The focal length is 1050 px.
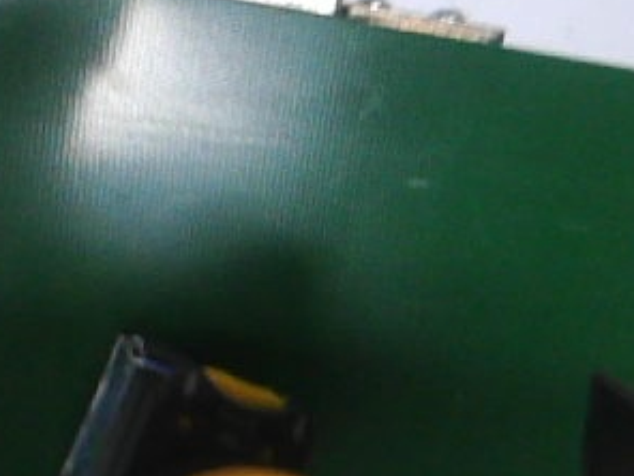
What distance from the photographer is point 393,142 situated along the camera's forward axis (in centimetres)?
19.3

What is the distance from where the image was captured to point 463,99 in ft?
0.639

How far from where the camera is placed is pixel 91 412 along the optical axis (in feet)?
0.599

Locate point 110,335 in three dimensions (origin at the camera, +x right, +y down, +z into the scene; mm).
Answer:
(-37, 17, 186)

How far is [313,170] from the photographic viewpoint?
0.624ft

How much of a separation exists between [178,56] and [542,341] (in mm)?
89

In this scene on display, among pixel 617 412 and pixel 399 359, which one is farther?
pixel 399 359

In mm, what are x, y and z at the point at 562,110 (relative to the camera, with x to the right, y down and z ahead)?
(46, -24, 200)

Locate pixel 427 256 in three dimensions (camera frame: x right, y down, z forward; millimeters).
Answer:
(21, 3, 198)

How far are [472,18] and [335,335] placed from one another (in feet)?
0.344

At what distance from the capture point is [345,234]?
194 mm

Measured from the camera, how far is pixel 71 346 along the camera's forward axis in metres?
0.184

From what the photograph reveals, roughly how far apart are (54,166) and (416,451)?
87mm

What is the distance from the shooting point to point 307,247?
0.192m

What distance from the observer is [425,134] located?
0.637ft

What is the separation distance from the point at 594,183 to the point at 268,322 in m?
0.068

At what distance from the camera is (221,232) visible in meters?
0.188

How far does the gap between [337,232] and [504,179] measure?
3.4 cm

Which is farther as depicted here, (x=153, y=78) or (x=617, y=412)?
(x=153, y=78)

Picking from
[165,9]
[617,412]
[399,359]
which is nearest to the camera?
[617,412]

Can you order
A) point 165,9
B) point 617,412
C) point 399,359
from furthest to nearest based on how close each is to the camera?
point 399,359 > point 165,9 > point 617,412

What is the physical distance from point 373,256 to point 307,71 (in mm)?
36
